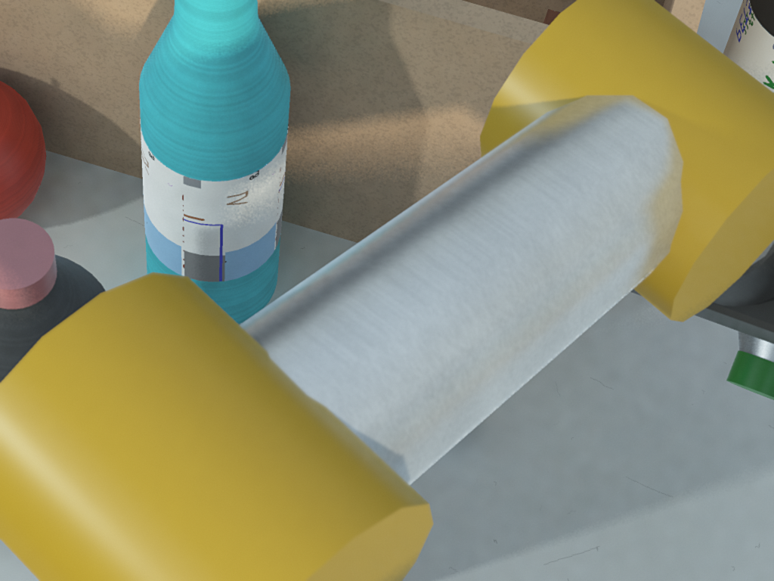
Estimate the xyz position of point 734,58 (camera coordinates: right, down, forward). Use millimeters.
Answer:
(157, -105, 842)

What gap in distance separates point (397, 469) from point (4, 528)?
85 millimetres

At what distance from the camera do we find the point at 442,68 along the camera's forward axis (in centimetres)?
74.9

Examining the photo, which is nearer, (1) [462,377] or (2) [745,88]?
(1) [462,377]

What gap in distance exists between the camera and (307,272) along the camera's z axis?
2.817 feet

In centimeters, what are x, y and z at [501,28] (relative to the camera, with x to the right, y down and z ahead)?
(4.5, -10.2, 72.5)

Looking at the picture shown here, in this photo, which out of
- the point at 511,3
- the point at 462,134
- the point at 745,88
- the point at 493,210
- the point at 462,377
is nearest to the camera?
the point at 462,377

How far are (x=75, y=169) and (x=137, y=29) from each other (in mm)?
114

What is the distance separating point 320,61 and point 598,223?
32.7 centimetres

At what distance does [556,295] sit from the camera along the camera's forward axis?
446 mm

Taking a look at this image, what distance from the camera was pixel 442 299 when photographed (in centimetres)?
41.8

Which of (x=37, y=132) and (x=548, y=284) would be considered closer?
(x=548, y=284)

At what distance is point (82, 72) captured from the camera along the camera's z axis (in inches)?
32.38

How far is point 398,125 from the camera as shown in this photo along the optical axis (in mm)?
788

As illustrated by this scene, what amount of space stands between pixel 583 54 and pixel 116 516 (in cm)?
21.2

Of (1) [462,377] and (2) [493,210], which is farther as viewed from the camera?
(2) [493,210]

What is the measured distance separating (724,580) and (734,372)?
0.340 ft

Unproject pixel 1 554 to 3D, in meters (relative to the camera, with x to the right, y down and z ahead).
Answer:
(-0.161, 0.110, 0.772)

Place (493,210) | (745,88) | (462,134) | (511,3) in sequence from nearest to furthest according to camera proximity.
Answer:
(493,210) → (745,88) → (462,134) → (511,3)

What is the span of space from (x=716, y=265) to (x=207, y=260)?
323mm

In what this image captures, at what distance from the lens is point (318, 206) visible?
855mm

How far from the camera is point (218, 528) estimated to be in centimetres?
35.0

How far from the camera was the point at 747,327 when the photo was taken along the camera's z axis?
654mm
